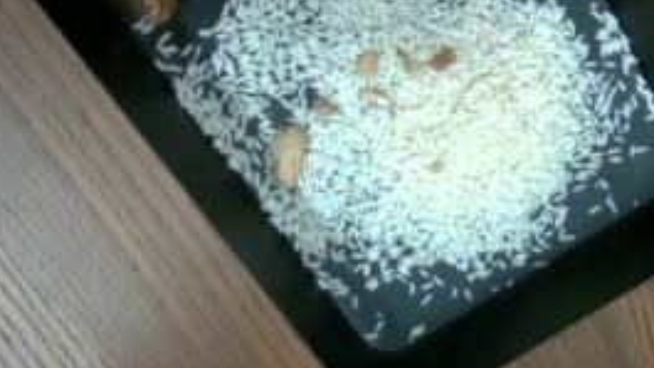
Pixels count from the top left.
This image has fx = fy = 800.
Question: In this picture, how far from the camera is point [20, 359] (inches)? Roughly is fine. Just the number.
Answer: 14

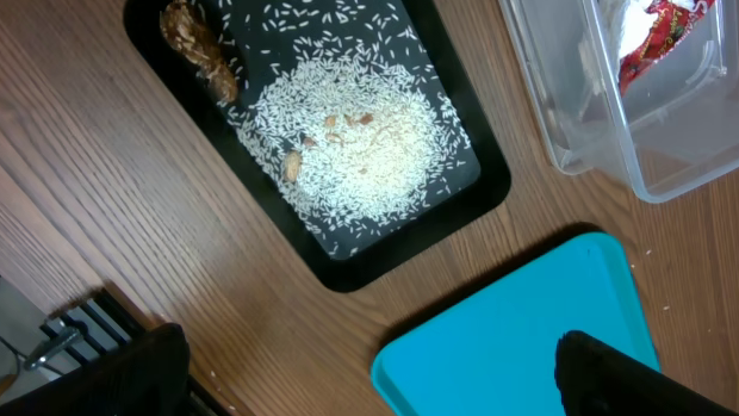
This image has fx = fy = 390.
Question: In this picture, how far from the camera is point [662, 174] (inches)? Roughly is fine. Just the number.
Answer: 12

